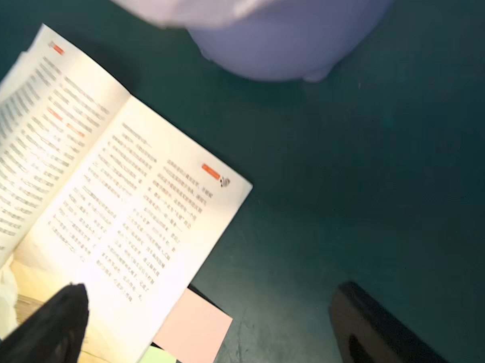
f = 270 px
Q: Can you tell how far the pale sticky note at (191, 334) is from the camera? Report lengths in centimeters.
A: The depth of the pale sticky note at (191, 334) is 24.6 centimeters.
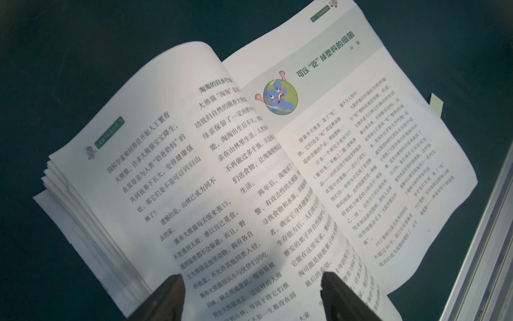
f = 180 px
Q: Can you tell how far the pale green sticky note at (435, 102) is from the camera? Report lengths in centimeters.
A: The depth of the pale green sticky note at (435, 102) is 20.1 centimeters.
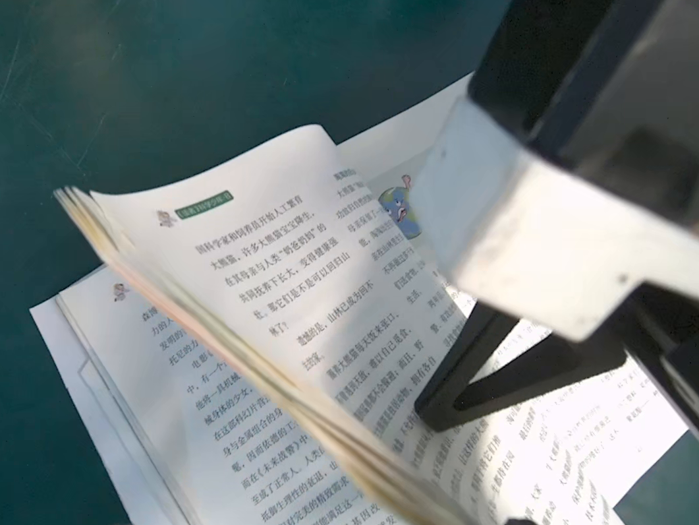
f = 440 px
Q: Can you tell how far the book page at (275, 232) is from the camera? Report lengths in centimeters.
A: The depth of the book page at (275, 232) is 25.0 centimeters.
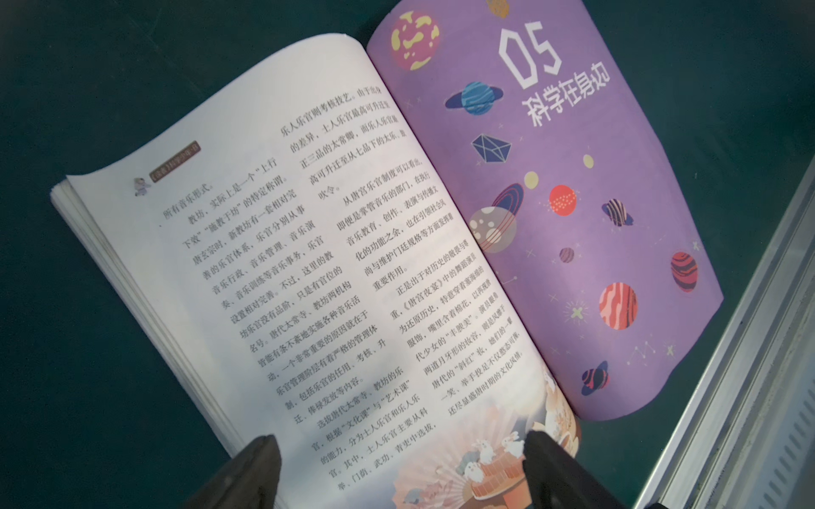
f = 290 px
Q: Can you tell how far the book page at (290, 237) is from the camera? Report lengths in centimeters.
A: The depth of the book page at (290, 237) is 13.9 centimeters.
